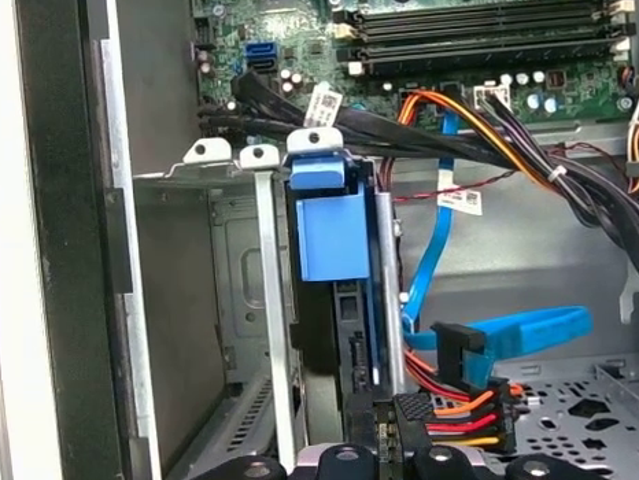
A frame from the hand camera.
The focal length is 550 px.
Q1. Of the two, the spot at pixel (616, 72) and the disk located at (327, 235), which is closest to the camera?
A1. The disk located at (327, 235)

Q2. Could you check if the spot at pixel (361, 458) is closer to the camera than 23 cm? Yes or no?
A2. Yes

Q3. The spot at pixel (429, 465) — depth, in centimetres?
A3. 11.3 cm

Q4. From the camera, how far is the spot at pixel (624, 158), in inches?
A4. 11.7 in

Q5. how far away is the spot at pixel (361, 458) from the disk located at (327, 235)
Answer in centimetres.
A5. 7.5 cm

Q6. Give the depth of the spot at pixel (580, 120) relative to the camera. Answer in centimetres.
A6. 29.6 cm

